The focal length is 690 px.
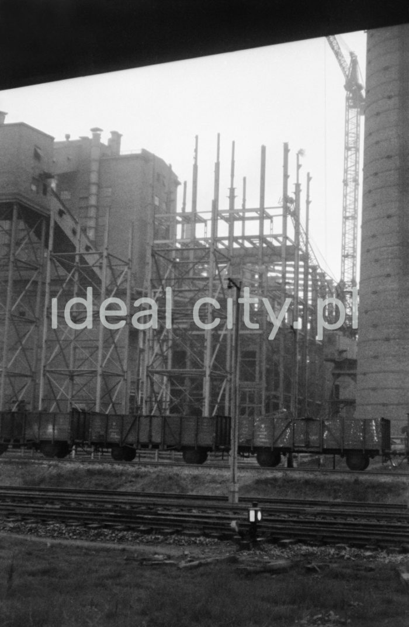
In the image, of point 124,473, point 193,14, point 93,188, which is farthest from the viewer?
point 93,188

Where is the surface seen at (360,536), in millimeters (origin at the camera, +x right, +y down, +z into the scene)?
(2745, 3935, 12086)

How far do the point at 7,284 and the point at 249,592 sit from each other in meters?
31.7

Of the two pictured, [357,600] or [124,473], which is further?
[124,473]

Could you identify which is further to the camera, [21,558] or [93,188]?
[93,188]

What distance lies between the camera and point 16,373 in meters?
37.3

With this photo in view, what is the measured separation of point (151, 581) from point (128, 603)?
1583 mm

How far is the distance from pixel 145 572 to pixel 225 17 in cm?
762

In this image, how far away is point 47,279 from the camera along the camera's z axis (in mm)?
35906

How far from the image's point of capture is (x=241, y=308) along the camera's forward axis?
39969mm

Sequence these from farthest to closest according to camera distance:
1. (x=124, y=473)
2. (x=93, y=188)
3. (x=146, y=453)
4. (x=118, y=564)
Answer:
1. (x=93, y=188)
2. (x=146, y=453)
3. (x=124, y=473)
4. (x=118, y=564)

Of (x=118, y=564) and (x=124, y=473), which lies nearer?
(x=118, y=564)

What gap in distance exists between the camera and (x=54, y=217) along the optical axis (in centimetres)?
3888

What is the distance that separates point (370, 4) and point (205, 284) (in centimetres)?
3827

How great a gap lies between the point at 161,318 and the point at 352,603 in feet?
102

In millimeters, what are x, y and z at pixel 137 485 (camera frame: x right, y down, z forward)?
(-2273, 5837, 23297)

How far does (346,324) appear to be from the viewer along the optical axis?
55.1 metres

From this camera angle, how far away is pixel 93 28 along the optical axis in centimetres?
407

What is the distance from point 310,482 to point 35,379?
2116 centimetres

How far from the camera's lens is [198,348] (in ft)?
139

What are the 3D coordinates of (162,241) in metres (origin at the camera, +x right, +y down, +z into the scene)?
(-2.78, -4.76, 45.00)

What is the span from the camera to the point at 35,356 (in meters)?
38.1

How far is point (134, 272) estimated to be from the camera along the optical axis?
47500 millimetres
